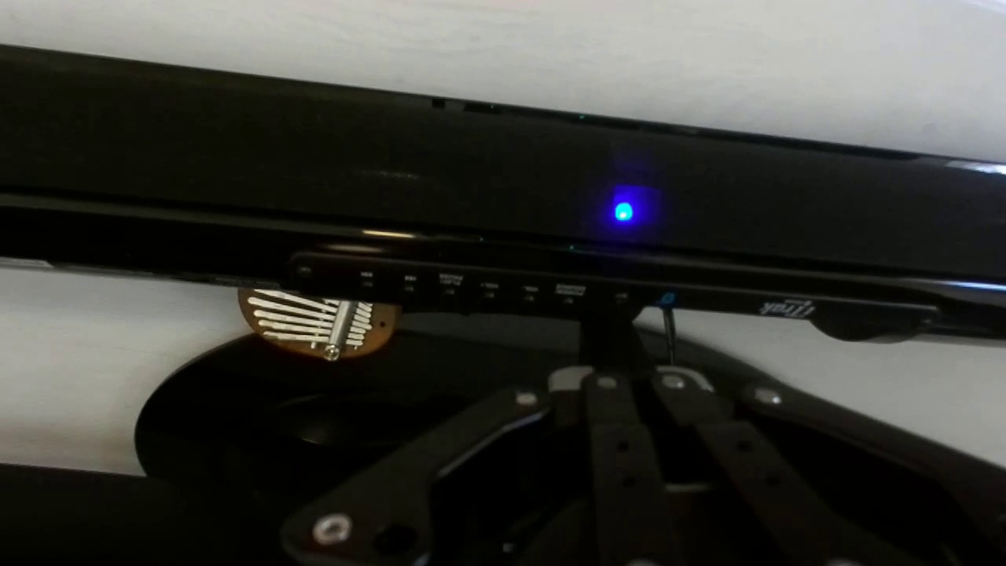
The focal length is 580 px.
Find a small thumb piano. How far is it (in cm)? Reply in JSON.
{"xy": [315, 327], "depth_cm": 25.0}
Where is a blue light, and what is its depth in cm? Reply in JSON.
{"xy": [622, 211], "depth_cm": 18.9}
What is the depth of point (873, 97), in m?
0.243
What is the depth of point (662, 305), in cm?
19.2
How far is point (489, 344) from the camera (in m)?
0.287
